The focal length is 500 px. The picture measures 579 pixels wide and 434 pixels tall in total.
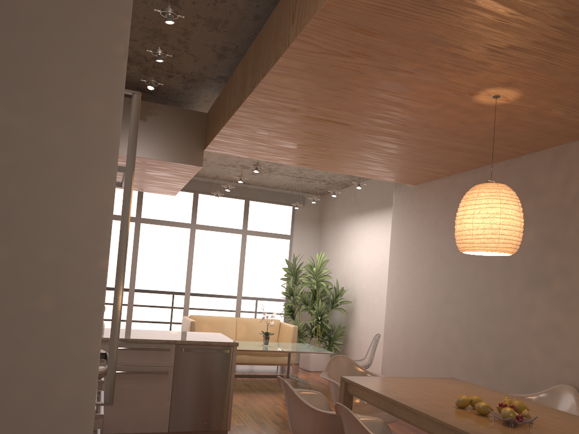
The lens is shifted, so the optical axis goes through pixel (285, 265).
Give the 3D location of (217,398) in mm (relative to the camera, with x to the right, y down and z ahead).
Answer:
(-615, 1205, 4512)

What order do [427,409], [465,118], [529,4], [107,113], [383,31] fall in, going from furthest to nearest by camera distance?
[465,118]
[427,409]
[383,31]
[529,4]
[107,113]

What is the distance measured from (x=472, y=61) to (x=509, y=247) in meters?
1.11

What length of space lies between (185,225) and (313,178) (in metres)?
2.61

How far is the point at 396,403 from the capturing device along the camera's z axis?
3.03 meters

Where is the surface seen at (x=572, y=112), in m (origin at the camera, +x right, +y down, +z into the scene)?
(1.96, -1.05, 3.42)

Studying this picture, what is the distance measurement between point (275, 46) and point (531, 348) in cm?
319

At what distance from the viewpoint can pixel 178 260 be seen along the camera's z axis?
9.47 metres

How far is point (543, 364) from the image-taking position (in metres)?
4.10

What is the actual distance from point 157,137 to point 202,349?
220cm

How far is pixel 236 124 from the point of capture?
4.27m

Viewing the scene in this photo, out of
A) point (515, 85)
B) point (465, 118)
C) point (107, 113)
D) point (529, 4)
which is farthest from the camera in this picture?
point (465, 118)

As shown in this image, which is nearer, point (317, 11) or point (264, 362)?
point (317, 11)

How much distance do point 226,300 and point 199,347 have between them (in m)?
5.33

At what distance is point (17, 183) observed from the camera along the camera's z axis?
34.1 inches

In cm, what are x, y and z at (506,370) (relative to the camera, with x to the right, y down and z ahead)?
(198, 94, 447)

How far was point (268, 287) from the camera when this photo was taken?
10.1 m

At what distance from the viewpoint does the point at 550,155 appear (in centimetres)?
422

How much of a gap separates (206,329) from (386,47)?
6356 mm

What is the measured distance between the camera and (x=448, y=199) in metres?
5.45

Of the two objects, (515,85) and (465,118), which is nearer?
(515,85)

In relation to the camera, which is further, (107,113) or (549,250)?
(549,250)

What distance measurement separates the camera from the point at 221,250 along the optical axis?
9.75m
